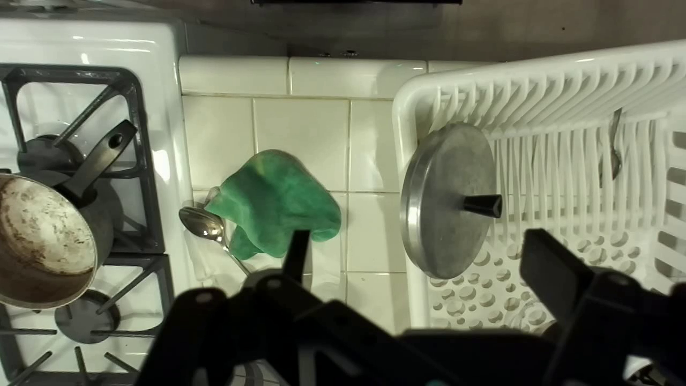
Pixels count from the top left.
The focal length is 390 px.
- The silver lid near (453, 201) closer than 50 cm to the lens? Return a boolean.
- true
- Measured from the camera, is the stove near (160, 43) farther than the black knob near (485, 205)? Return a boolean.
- true
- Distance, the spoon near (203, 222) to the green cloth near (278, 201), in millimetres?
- Approximately 98 mm.
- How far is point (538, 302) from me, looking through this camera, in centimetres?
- It's roughly 51.0 cm from the lens.
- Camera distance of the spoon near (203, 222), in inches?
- I'd say 19.0 in.
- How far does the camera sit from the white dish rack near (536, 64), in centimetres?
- Estimated at 33.2 cm.
